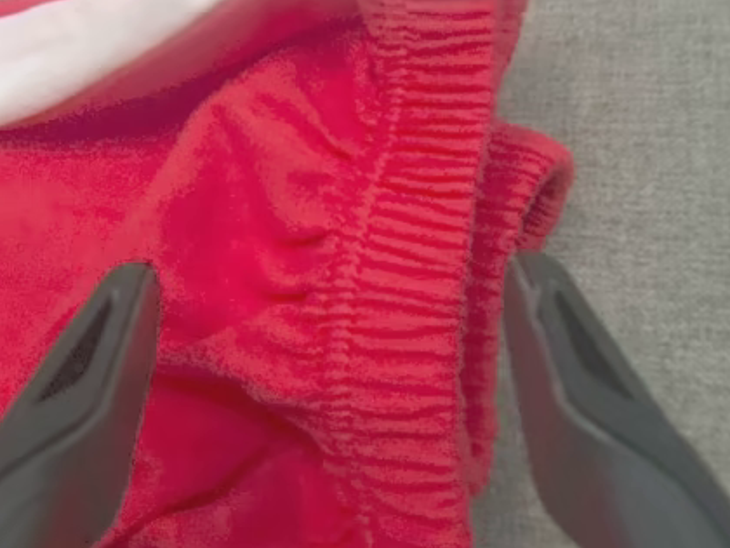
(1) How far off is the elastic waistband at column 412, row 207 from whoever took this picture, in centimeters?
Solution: 11.5 centimeters
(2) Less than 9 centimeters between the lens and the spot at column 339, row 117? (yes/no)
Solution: no
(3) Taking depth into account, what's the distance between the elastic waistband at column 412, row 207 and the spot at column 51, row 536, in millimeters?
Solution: 61 millimeters
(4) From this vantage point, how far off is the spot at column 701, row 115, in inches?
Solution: 6.1 inches
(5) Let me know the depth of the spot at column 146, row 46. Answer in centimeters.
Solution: 13.5 centimeters
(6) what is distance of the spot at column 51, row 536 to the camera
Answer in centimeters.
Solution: 7.5 centimeters
